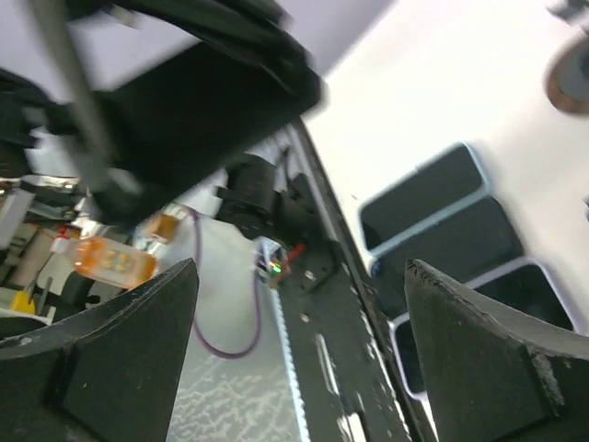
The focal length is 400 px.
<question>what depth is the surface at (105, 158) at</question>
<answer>The surface at (105, 158) sits about 16.2 centimeters away.</answer>
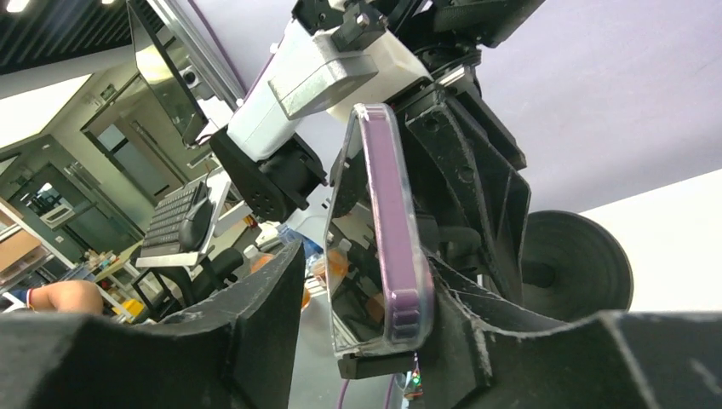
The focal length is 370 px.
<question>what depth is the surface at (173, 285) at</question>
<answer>The surface at (173, 285) sits about 277.2 centimeters away.</answer>
